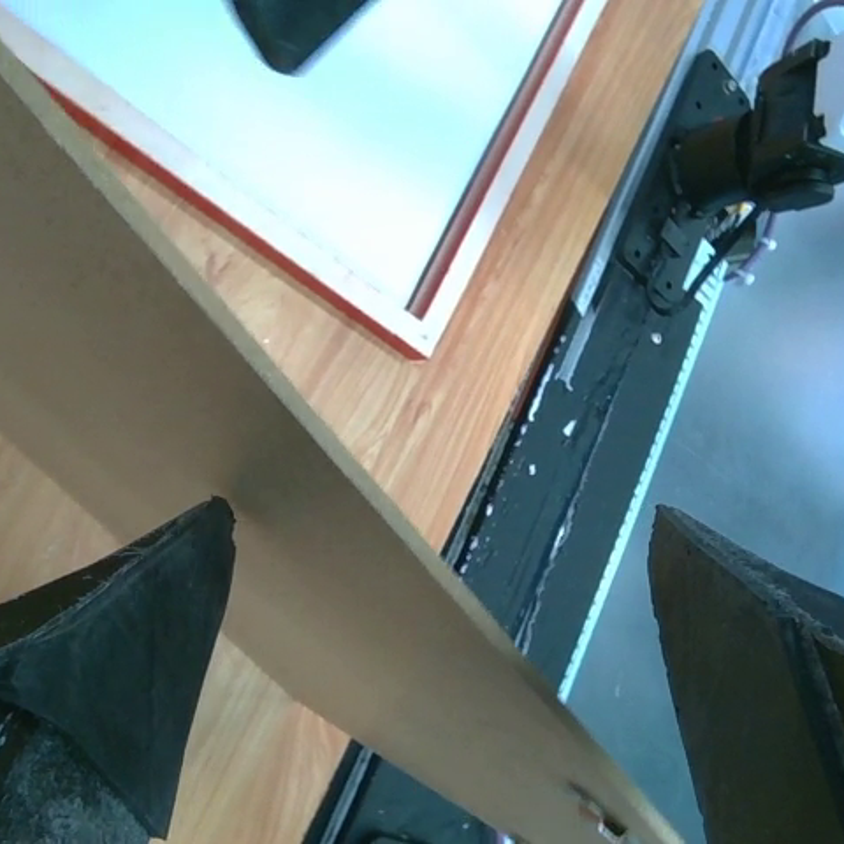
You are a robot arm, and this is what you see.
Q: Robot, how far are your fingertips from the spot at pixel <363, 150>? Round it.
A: roughly 13 inches
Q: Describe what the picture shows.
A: A close view past two dark gripper fingers shows a long brown board over a wood-grain tabletop, with a white panel in a red and white frame and some black equipment mounted beside the table.
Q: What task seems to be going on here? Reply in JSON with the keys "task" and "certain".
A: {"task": "a gripper seems to be handling or approaching a flat brown board above a wooden table", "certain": false}
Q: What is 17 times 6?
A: 17 times 6 is 102.
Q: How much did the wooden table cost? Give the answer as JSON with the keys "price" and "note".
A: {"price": null, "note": "The price can't be told from the photo."}
